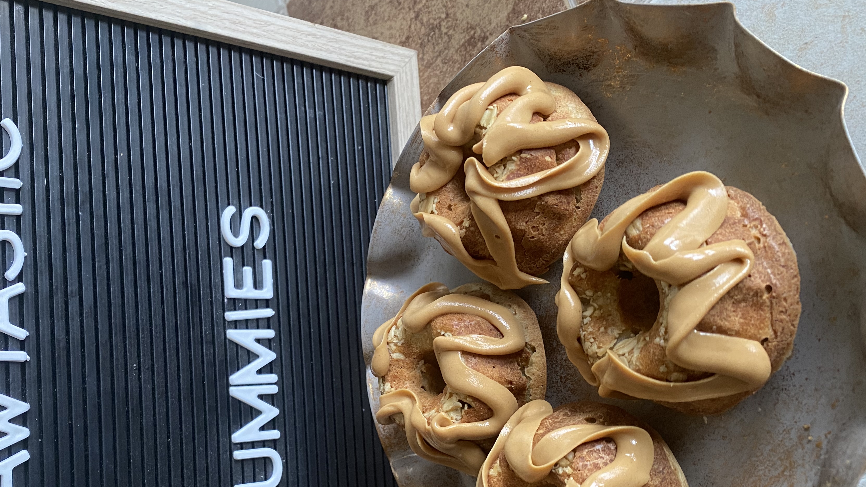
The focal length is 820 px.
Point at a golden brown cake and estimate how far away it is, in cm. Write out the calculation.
Pixel: (680, 297)
Edges: (561, 342), (796, 255)
Size in the image = √((796 − 561)² + (342 − 255)²) = 251 px
Physical size ≈ 8.1 cm
Distance = focal length × physical size / size in the image = 820 × 8.1 / 251 = 26.5 cm
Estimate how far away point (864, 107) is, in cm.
31.8
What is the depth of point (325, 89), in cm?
42.2
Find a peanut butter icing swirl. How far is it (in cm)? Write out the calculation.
Pixel: (682, 308)
Edges: (655, 190), (682, 400)
Size in the image = √((682 − 655)² + (400 − 190)²) = 212 px
Physical size ≈ 6.7 cm
Distance = focal length × physical size / size in the image = 820 × 6.7 / 212 = 25.9 cm
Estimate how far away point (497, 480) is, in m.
0.301
